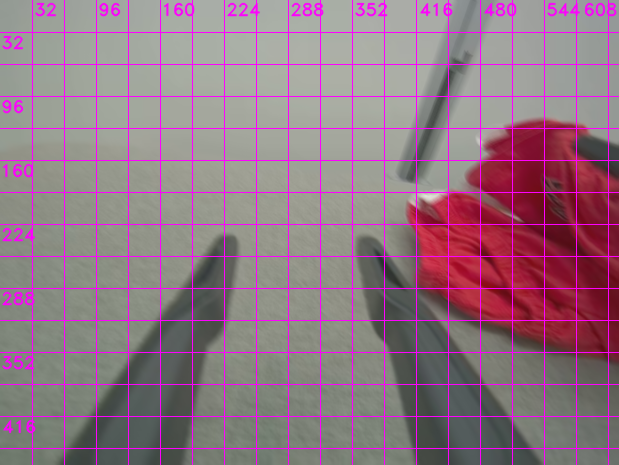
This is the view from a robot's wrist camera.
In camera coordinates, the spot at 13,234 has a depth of 22.8 cm.
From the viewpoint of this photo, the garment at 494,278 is 21.5 cm away.
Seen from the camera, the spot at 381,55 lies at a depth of 57.3 cm.
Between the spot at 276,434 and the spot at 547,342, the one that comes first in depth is the spot at 276,434.
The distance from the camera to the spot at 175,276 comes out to 21.4 cm.
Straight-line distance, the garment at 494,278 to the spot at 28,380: 27.6 cm.
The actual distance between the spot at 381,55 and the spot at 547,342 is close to 54.6 cm.
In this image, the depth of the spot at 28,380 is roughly 15.1 cm.
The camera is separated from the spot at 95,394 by 15.1 cm.
